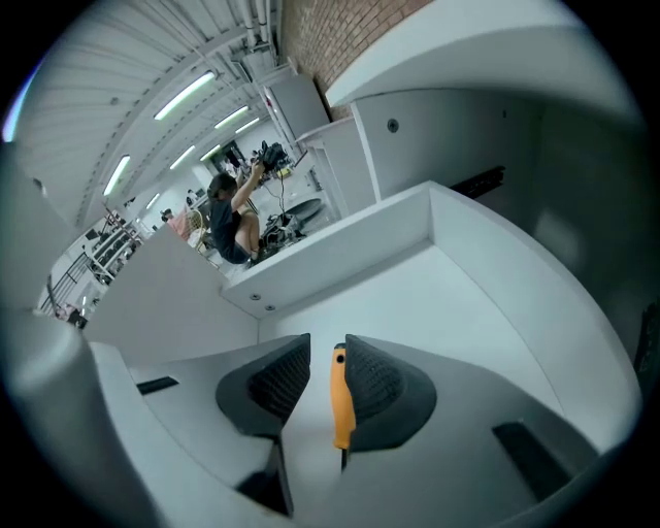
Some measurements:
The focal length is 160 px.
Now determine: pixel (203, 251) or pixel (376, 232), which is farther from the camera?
pixel (203, 251)
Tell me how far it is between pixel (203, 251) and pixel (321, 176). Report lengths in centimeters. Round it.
about 244 cm
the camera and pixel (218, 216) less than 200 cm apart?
yes
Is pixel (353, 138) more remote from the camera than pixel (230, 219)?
no
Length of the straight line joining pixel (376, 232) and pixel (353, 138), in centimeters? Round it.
about 64 cm
